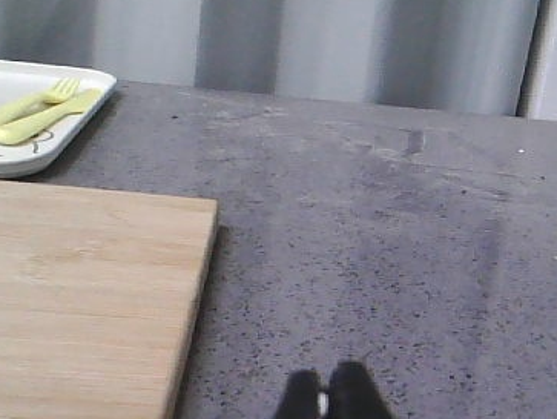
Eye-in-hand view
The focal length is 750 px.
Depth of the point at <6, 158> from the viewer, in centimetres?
Roughly 49.2 cm.
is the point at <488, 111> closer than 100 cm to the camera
Yes.
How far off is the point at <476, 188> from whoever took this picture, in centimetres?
Roughly 53.2 cm.
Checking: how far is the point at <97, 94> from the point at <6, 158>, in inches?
Roughly 6.6 in.
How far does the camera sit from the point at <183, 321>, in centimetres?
Roughly 29.7 cm.
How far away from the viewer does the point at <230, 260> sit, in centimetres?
Roughly 38.9 cm.
